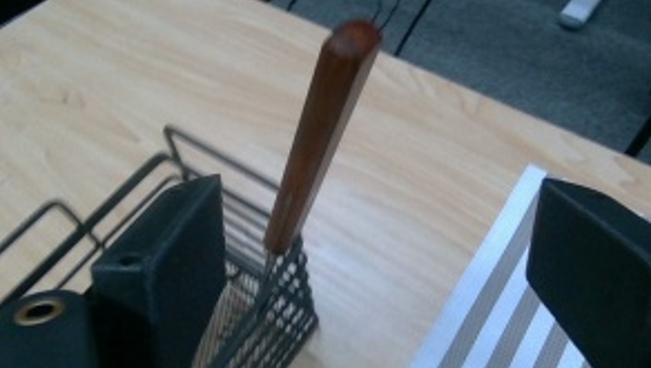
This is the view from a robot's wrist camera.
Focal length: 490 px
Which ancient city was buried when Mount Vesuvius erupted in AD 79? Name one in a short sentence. Pompeii was buried by the eruption of Mount Vesuvius.
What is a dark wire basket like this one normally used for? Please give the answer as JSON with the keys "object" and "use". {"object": "wire basket", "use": "holding or storing items"}
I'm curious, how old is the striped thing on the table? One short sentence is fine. I can't tell its age from the photo.
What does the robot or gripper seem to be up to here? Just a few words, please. Handling a wooden-handled utensil at a wire basket
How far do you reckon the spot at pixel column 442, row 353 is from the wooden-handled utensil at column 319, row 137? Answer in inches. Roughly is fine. It comes to 8 inches.
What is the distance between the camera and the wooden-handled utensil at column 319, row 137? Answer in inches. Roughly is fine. 5 inches or so.
